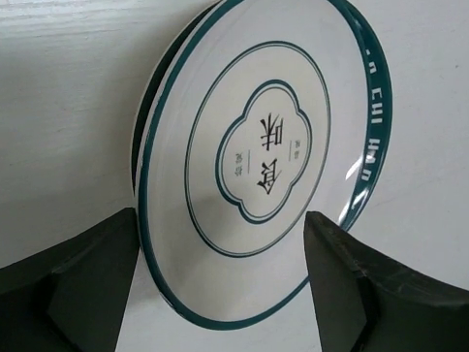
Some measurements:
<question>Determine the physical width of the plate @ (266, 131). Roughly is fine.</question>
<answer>approximately 17 cm</answer>
